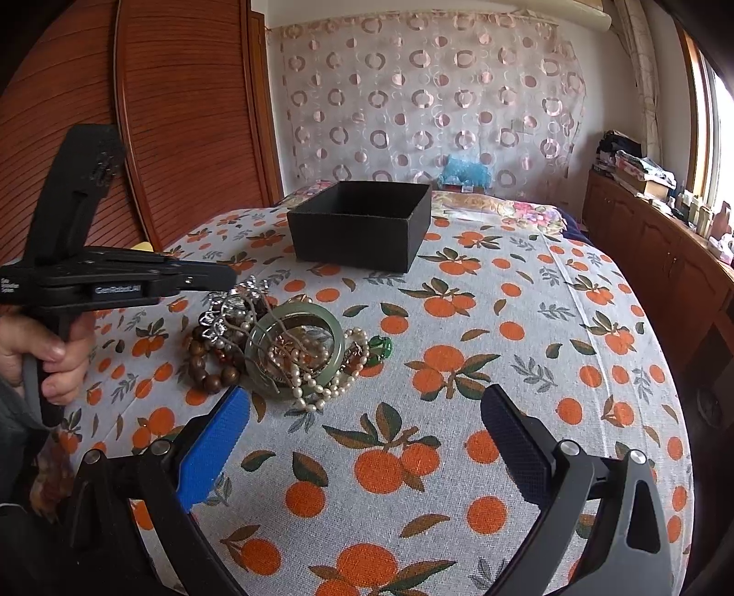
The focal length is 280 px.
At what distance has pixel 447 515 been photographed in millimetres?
108

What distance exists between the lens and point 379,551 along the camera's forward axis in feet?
0.316

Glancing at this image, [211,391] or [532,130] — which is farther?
[532,130]

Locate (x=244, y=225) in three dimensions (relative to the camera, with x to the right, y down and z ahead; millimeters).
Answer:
(-197, -136, 418)

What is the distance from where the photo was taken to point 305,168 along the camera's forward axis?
2135 mm

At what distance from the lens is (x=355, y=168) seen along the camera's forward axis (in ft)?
6.684

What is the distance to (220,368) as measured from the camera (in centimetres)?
19.1

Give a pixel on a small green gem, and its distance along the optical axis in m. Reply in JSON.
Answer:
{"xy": [380, 345], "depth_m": 0.195}

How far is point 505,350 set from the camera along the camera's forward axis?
0.187 meters

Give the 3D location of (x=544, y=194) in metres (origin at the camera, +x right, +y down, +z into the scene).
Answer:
(1.320, -0.849, 1.653)

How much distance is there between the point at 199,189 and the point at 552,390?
47.95 inches

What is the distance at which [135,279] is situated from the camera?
4.33 inches

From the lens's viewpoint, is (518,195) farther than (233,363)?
Yes

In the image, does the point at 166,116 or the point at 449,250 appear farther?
the point at 166,116

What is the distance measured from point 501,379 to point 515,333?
48mm

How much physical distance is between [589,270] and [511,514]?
294 mm

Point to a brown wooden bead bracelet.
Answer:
(209, 366)

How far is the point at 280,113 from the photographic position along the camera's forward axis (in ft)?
6.044

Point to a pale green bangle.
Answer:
[293,339]

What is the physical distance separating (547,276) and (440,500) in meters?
0.247

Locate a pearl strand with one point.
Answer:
(320, 390)
